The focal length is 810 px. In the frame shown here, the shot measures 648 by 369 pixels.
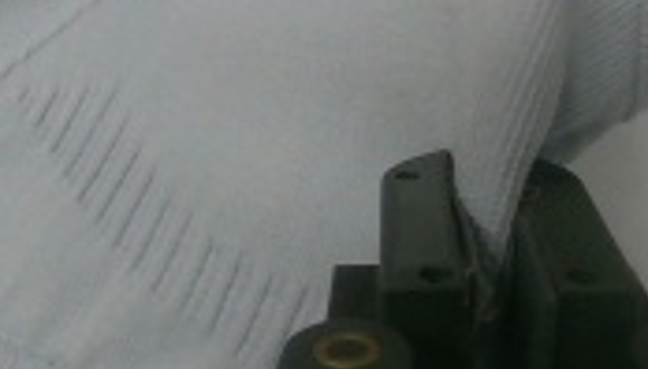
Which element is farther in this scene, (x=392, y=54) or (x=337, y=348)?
(x=392, y=54)

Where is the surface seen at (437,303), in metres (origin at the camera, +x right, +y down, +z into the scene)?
(0.011, 0.012, 0.080)

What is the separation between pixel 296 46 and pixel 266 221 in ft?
0.130

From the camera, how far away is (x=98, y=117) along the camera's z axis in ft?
0.641

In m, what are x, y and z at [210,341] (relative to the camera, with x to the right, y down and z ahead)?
(-0.023, 0.033, 0.172)

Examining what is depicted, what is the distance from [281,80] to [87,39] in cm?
5.1

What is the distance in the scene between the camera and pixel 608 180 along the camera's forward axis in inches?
6.22

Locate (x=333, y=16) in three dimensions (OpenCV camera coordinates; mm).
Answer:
(2, -37, 178)

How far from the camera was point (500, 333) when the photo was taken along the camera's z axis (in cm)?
9.2

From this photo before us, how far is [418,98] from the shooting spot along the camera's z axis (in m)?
0.163

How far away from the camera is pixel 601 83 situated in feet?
0.447

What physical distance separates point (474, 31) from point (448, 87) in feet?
0.045

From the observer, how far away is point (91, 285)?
185 mm

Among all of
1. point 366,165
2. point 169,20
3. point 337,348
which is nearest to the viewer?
point 337,348

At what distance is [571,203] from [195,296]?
9.6cm

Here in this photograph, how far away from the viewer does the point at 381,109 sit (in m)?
0.169

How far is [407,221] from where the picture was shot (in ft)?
0.332

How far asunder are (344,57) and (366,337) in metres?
0.106

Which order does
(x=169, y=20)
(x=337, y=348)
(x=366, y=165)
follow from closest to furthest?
1. (x=337, y=348)
2. (x=366, y=165)
3. (x=169, y=20)

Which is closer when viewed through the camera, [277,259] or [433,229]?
[433,229]

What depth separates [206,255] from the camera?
0.180 metres

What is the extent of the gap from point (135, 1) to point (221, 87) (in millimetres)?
32
